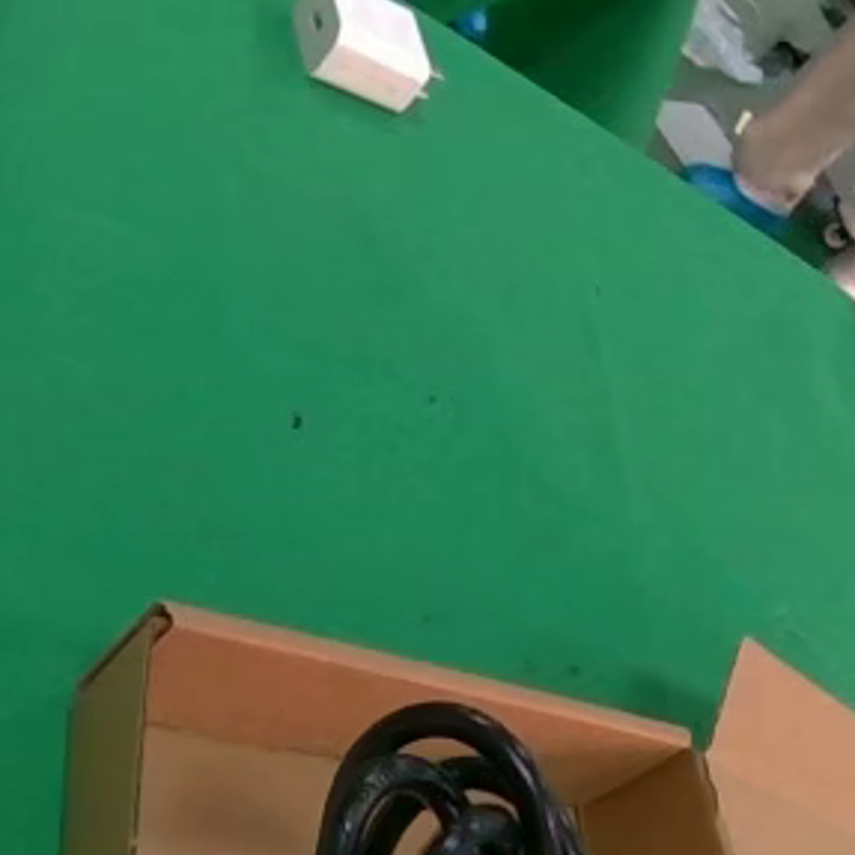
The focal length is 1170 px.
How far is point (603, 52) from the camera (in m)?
1.147
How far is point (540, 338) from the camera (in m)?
0.517
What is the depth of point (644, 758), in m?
0.347
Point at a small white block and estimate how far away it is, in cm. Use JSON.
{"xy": [356, 34], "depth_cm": 50.8}
